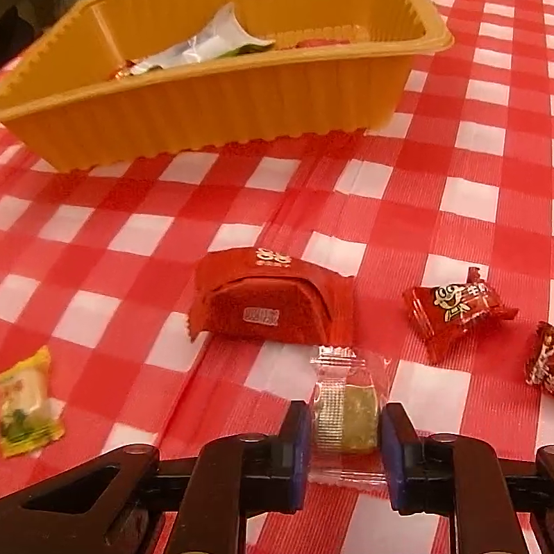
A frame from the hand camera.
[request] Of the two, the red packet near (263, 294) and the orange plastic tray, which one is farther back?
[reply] orange plastic tray
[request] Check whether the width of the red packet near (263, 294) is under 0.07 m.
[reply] Yes
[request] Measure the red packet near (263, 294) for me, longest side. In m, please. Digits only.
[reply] 0.060
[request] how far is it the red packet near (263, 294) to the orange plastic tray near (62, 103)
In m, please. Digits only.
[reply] 0.159
